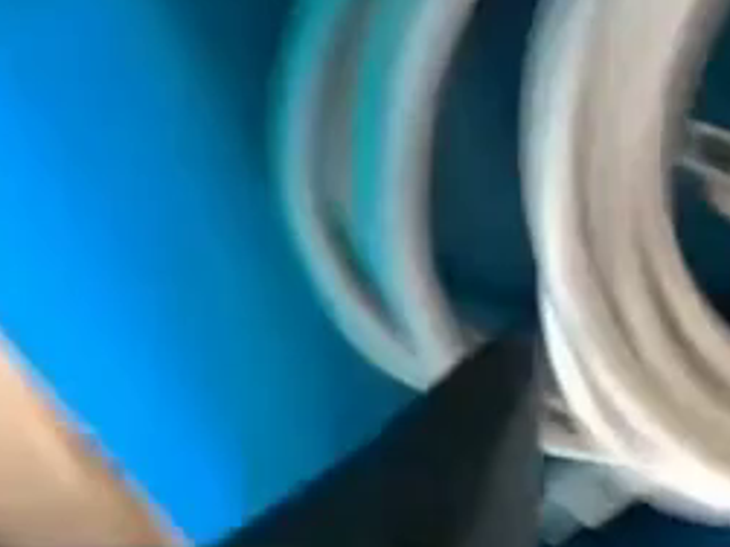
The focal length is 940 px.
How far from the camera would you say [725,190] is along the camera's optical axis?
143 mm

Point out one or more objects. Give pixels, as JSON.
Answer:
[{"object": "blue tray", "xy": [74, 126]}, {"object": "white cable", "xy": [652, 318]}]

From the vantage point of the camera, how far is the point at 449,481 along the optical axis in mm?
70

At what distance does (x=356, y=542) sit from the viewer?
0.208ft

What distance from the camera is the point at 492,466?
0.241 ft

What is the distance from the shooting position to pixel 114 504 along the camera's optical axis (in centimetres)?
22.0

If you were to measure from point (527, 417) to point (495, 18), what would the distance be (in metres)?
0.086

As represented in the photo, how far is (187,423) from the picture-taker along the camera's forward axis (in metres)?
0.151

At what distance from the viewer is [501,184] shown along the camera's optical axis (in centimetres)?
16.7

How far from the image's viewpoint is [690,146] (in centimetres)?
14.3

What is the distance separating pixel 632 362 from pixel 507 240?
0.136ft

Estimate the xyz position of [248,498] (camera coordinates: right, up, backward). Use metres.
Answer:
(-0.017, -0.036, -0.160)

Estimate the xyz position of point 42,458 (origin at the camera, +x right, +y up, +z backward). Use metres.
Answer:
(-0.063, -0.037, -0.210)
